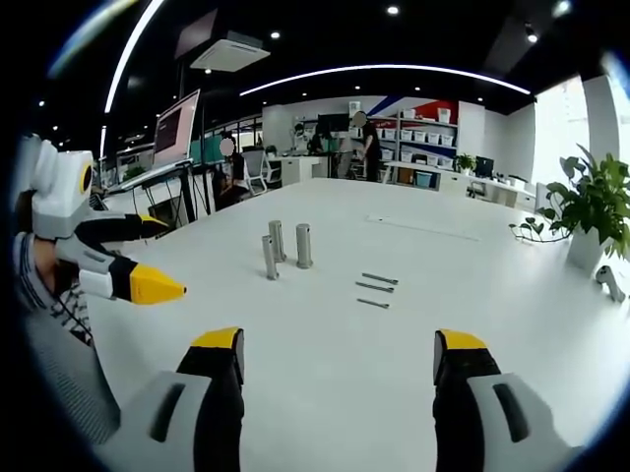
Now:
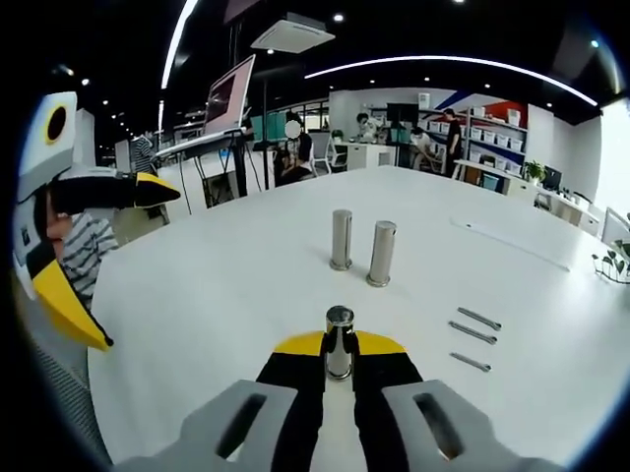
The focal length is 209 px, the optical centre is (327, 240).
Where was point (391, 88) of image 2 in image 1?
[322, 100]
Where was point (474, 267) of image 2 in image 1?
[380, 249]
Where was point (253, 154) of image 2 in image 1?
[195, 179]
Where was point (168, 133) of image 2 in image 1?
[111, 160]
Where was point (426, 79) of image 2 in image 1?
[357, 87]
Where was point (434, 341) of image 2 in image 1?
[344, 293]
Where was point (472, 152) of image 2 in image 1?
[404, 153]
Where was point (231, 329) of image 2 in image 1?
[214, 306]
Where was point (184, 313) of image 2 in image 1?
[177, 304]
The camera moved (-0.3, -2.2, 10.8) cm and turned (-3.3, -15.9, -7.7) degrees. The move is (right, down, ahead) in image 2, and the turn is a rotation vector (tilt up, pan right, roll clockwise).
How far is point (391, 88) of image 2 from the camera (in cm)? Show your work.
Same point in image 1: (322, 100)
Lens distortion: too large to triangulate
Depth by eye: about 452.1 cm
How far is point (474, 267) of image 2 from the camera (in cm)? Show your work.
Same point in image 1: (380, 249)
Lens distortion: too large to triangulate
Depth by eye: about 22.5 cm
